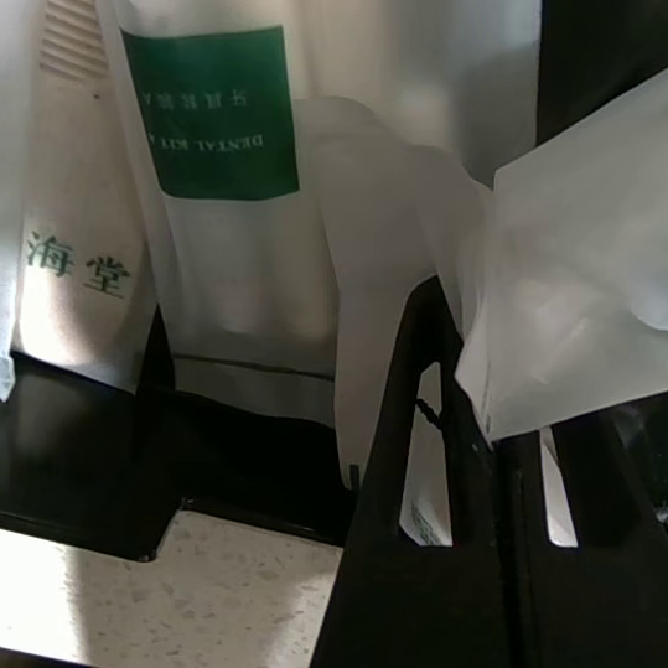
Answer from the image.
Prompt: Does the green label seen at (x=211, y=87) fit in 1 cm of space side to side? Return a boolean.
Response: False

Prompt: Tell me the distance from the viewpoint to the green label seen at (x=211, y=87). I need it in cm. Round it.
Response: 13 cm or so.

